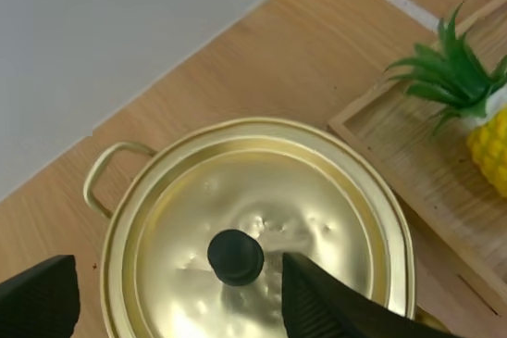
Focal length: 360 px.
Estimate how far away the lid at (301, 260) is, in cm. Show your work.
Real span ≈ 17.1 cm
Edge pixels: (104, 260), (413, 260)
Span in pixels = 413 − 104 = 309 px
Depth = focal length × real span ÷ span in pixels = 360 × 17.1 ÷ 309 = 19.9 cm
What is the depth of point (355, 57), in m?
0.303
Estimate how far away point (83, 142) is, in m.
0.347
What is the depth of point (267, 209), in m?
0.204
